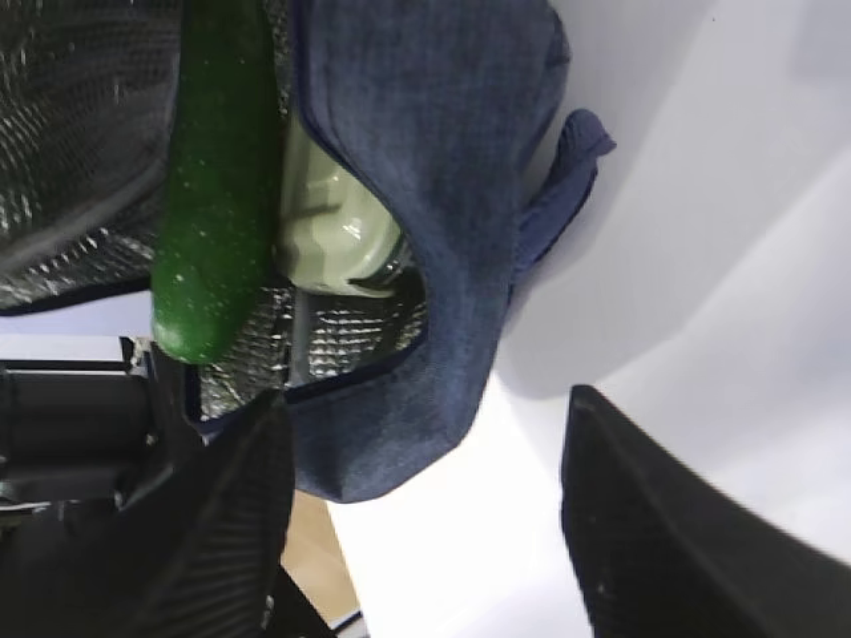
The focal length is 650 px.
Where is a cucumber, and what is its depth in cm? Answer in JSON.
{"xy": [210, 269], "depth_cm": 24.0}
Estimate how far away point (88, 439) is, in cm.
43.3
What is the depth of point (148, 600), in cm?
6.2
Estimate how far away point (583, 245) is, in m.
0.247
